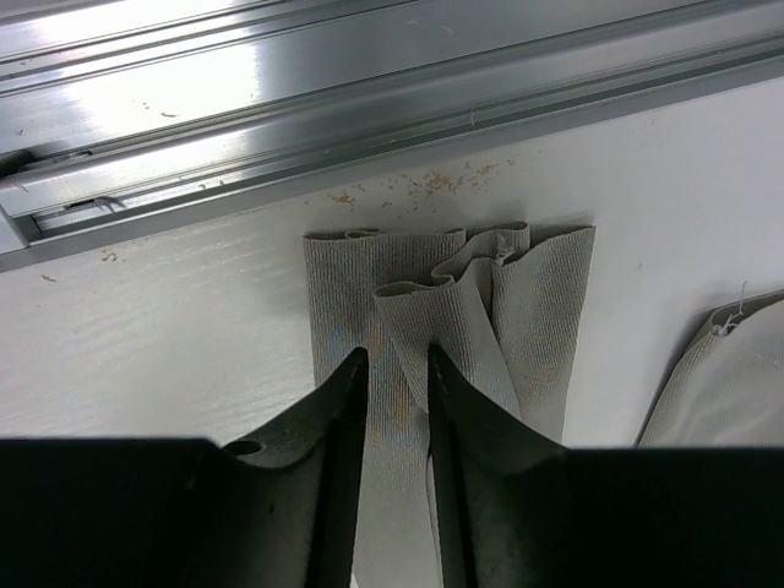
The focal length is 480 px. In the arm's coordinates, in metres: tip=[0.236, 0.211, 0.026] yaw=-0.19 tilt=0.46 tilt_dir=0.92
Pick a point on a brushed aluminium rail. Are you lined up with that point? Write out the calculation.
Brushed aluminium rail: pixel (369, 74)
Spot straight below the gripper: (387, 340)
Offset right in the image ≈ 0.003 m
Offset up in the image ≈ 0.078 m
Image right, in the arm's axes = (cos(yaw), sin(yaw)) = (cos(-0.19), sin(-0.19)) = (0.982, -0.189)
Image up, in the arm's axes = (-sin(yaw), cos(yaw)) = (0.189, 0.982)
Move = offset right × image right + offset up × image up = 0.003 × (0.982, -0.189) + 0.078 × (0.189, 0.982) = (0.018, 0.076) m
Target = tip + move = (0.236, 0.211) + (0.018, 0.076) = (0.254, 0.287) m
Distance to move = √(0.018² + 0.076²) = 0.078 m
Lined up (within 0.02 m)? 0.078 ≥ 0.02, so no
